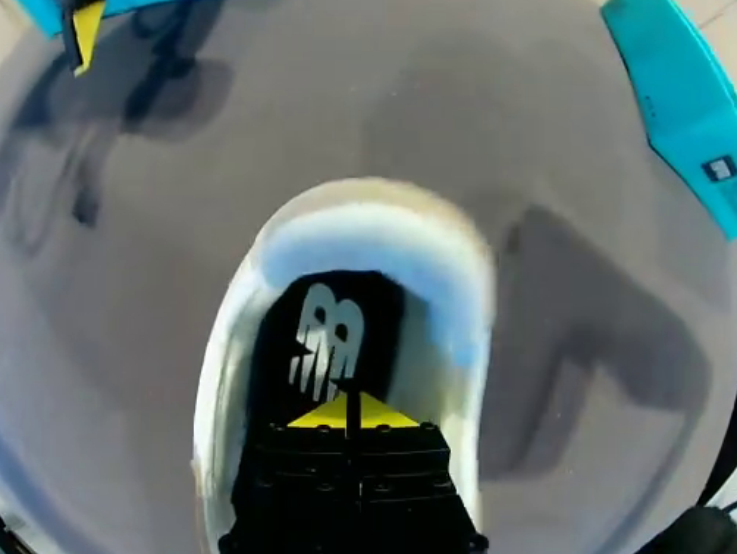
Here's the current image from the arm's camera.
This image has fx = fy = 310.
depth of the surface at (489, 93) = 18.6cm
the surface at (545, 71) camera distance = 19.9cm
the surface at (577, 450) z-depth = 18.1cm
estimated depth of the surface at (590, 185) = 19.4cm
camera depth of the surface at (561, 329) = 18.2cm
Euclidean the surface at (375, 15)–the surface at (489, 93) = 11.0cm
